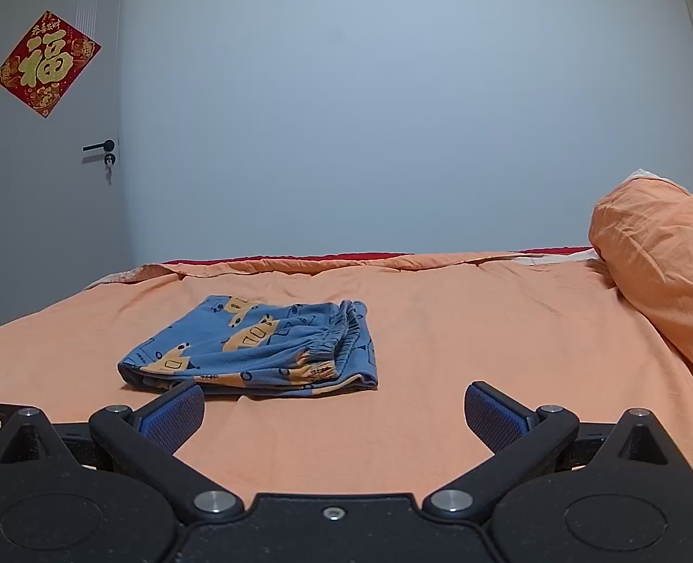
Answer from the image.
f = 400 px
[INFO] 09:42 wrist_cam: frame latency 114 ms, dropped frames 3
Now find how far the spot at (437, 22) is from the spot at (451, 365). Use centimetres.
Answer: 167 centimetres
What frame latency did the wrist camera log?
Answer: 114 ms
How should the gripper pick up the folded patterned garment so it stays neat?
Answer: Pinch all the layers together and lift gently.
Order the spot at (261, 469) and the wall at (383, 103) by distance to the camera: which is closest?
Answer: the spot at (261, 469)
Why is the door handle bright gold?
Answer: The door handle is actually black, not gold.
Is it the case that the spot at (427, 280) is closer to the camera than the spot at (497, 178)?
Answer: yes
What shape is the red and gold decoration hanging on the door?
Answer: It is a square turned on its corner, like a diamond.
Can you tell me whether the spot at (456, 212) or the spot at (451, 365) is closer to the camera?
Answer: the spot at (451, 365)
